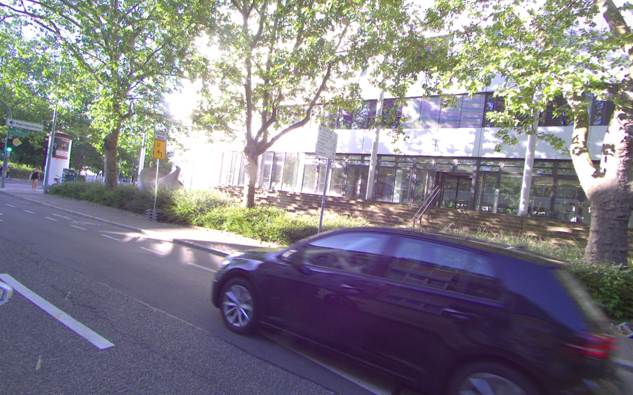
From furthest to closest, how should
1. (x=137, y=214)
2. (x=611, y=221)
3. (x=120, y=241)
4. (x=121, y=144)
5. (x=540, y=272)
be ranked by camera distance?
(x=121, y=144) → (x=137, y=214) → (x=120, y=241) → (x=611, y=221) → (x=540, y=272)

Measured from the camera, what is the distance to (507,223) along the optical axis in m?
14.1

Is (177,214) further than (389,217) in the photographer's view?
No

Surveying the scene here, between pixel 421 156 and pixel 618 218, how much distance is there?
15.0 m

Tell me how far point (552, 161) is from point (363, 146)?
433 inches

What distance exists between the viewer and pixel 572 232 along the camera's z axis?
1289cm

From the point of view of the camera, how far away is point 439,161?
24.9 meters

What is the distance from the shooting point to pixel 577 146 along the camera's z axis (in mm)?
7702

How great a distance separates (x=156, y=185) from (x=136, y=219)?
2.85 m

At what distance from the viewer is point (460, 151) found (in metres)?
19.6

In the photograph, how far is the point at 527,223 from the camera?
549 inches

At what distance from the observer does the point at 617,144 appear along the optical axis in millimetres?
6644

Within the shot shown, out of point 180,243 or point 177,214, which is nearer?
point 180,243

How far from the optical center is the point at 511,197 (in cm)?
4845

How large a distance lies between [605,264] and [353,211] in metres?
11.3

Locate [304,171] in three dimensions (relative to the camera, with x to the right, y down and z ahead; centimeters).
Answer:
(-107, -265, 2590)

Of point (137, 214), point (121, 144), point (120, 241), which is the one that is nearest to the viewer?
point (120, 241)

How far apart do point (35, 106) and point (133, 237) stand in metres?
45.7

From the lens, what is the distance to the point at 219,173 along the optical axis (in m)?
30.9

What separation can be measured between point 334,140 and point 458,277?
245 inches

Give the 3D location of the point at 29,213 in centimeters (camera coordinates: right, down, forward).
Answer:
(-1042, 24, 1177)

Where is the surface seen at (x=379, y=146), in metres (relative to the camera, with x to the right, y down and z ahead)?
(4.26, -3.97, 22.31)
